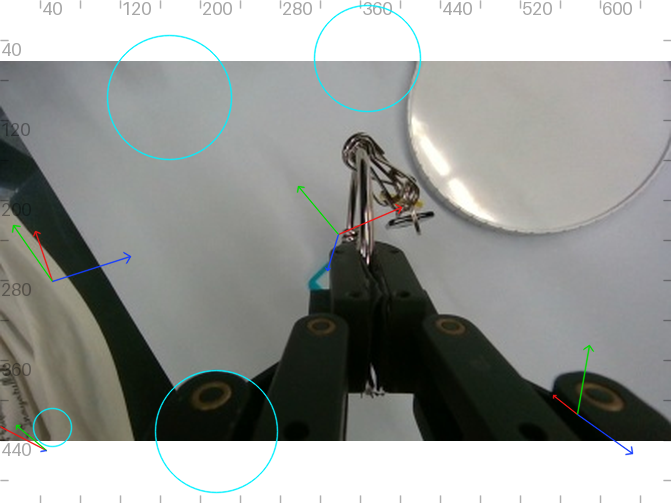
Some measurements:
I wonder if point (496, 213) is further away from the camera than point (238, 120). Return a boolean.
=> False
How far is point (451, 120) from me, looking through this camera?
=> 9.4 in.
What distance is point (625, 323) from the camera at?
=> 9.1 in.
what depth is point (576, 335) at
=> 9.3 in.
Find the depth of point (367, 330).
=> 3.1 in.
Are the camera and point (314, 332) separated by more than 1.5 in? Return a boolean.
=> True
